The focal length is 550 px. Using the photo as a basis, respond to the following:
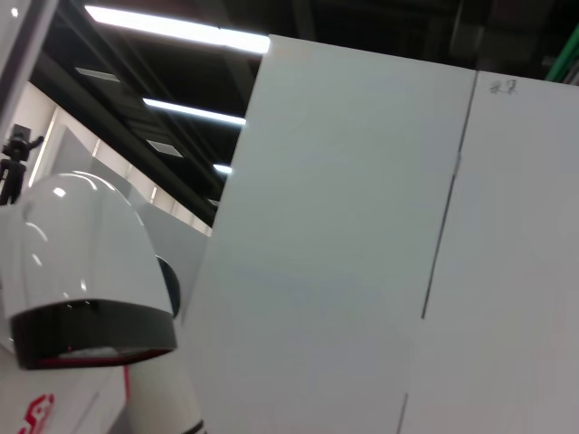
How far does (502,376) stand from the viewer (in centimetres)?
82.7

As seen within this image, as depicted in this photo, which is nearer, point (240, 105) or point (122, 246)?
point (122, 246)

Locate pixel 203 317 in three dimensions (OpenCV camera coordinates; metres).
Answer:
(-0.156, 0.167, 0.926)

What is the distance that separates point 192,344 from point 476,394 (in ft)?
1.494

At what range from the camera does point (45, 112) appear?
15.670ft

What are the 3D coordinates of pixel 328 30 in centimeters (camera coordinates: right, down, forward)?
(20.0, -113.1, 330.0)

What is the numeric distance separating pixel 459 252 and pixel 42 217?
2.348 feet

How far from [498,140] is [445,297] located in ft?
0.909

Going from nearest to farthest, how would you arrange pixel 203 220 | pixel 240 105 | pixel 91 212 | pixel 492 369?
pixel 91 212 < pixel 492 369 < pixel 240 105 < pixel 203 220

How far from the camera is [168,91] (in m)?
4.815

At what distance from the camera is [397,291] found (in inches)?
34.72

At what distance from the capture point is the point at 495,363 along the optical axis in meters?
0.833

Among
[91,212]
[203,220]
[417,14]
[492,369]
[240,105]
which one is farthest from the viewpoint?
[203,220]

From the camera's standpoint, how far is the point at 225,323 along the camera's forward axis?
0.917 meters

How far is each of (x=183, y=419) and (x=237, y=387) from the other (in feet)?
1.208

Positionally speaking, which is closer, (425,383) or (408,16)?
(425,383)

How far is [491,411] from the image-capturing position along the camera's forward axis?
819 mm

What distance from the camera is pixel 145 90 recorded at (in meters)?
4.700

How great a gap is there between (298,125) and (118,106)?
458.3cm

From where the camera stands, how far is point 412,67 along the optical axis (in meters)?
0.968

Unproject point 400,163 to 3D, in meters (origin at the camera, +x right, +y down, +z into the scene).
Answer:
(0.178, -0.094, 0.931)

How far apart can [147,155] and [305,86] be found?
5065 millimetres
